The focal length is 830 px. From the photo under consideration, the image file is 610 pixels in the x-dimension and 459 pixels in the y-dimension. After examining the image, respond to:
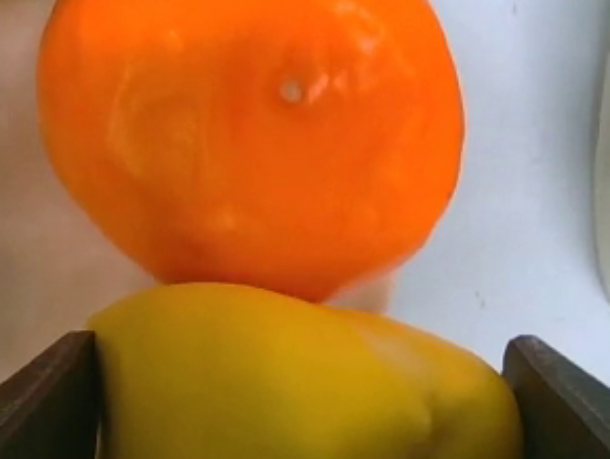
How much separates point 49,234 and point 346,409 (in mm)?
103

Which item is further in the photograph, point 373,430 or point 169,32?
point 169,32

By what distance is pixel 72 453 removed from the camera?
12.1 centimetres

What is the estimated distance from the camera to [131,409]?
0.399ft

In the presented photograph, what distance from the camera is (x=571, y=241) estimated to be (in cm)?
27.4

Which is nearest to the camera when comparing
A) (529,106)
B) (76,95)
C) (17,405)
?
(17,405)

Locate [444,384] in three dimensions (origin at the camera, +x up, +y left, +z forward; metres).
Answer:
(-0.023, -0.021, 0.124)

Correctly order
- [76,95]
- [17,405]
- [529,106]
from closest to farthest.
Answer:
[17,405] → [76,95] → [529,106]

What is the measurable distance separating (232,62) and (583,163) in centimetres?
16.5

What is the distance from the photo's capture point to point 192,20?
14.4cm

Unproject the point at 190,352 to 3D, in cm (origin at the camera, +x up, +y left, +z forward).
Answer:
(-1.8, 1.7, 12.0)

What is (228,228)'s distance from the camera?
150 mm

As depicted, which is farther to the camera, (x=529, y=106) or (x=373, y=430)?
(x=529, y=106)

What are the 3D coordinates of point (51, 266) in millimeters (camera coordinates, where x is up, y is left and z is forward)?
(-8, 59, 192)

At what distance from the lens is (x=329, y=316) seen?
12.7 cm

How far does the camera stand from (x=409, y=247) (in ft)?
0.562

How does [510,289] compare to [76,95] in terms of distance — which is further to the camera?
[510,289]

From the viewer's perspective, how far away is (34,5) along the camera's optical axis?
184mm

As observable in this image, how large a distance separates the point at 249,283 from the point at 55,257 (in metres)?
0.060

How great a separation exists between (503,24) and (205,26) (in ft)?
0.446

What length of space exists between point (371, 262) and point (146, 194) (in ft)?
0.159

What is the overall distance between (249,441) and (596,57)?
0.209 meters

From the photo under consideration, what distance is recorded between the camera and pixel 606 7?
271mm
